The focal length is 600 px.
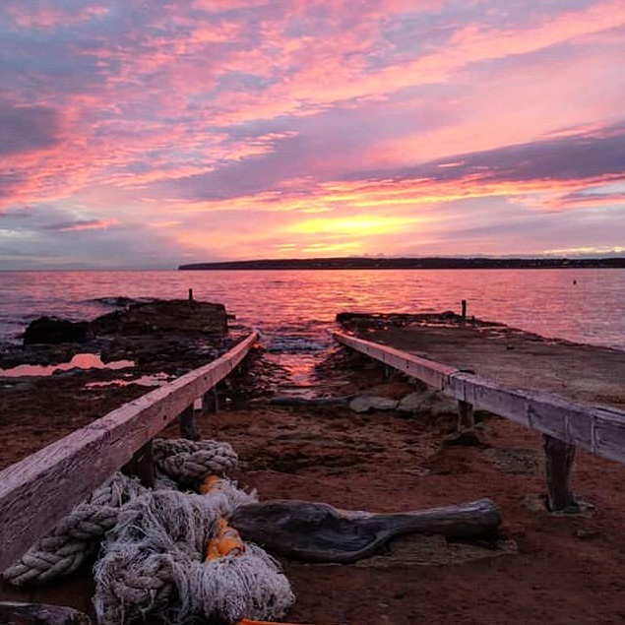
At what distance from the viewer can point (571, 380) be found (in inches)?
438

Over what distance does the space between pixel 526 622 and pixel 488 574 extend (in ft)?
1.83

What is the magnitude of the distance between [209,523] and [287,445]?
3.54 m

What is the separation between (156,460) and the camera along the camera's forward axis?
5.15m

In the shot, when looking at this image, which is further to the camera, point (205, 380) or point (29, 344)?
point (29, 344)

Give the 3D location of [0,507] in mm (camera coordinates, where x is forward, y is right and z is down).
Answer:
(2463, -1275, 796)

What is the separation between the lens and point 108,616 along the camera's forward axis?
3.05 metres

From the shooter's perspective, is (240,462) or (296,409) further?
(296,409)

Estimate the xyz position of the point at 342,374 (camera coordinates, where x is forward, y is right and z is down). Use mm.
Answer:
(14711, 721, 1514)

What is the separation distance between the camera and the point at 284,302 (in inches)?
2024

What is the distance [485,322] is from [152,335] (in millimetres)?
15445

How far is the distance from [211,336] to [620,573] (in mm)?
21428

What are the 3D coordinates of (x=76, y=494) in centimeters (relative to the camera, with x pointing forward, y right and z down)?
(322, -126, 97)

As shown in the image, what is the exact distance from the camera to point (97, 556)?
11.7 feet

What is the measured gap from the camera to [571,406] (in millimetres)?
4305

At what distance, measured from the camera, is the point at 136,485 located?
4168 mm

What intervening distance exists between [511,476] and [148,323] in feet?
73.3

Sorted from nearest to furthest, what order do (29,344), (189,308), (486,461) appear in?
1. (486,461)
2. (29,344)
3. (189,308)

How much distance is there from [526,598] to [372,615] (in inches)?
35.5

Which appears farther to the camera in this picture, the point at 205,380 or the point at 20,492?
the point at 205,380

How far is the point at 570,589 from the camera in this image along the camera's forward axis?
3.53 m

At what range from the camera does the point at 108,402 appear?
36.4ft

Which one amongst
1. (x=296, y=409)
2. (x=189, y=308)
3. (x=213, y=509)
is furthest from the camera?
(x=189, y=308)
